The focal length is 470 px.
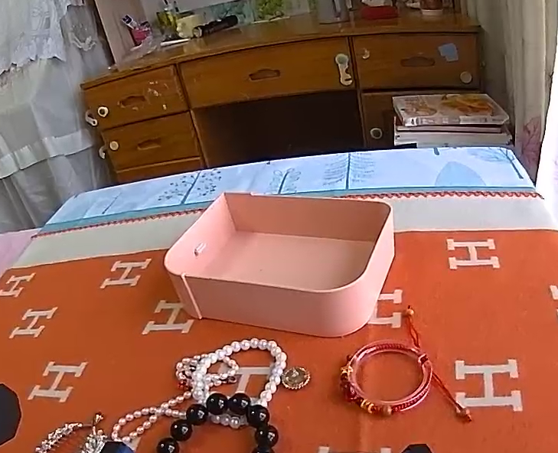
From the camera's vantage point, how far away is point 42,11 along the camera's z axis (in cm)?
136.3

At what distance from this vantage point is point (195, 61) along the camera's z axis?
1.31 meters

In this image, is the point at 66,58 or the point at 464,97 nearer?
the point at 464,97

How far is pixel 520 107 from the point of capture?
0.82m

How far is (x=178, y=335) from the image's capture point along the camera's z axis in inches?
14.98

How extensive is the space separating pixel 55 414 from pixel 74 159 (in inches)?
53.18

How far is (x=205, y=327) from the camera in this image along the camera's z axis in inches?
15.07

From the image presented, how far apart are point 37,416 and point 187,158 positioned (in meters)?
1.22

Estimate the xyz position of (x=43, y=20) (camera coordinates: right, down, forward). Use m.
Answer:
(-0.782, -0.760, 1.371)

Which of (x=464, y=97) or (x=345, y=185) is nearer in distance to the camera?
(x=345, y=185)

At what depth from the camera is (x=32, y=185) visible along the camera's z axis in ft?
4.97

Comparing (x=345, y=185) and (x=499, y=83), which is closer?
(x=345, y=185)

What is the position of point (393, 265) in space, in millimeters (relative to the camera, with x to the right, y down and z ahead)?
(100, 33, 405)

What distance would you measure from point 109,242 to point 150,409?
288 millimetres

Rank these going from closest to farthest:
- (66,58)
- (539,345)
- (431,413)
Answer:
1. (431,413)
2. (539,345)
3. (66,58)

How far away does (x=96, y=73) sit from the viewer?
1.57m

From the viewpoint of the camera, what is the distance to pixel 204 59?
1302 millimetres

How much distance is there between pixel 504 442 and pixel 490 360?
67 mm

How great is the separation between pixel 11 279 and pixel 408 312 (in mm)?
485

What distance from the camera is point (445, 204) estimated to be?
0.48 m

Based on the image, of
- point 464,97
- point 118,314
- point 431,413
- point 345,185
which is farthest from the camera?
point 464,97

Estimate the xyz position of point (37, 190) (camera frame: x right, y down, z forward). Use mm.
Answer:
(-853, -167, 1526)

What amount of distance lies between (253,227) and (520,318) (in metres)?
0.27
